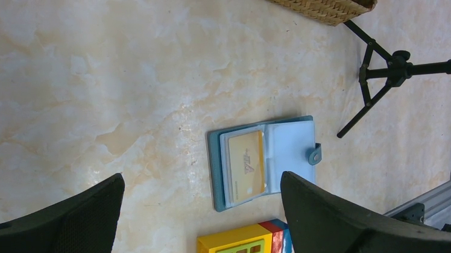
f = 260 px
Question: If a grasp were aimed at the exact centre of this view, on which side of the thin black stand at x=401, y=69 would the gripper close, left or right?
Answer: left

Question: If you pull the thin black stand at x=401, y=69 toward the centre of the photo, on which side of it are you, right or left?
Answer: left

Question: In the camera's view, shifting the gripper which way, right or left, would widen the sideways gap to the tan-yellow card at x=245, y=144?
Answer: left

